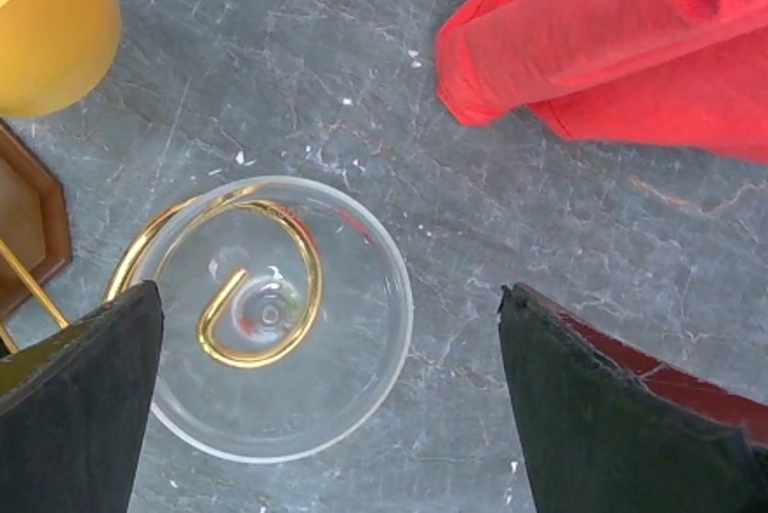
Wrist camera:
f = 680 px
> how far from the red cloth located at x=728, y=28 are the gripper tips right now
6 inches.
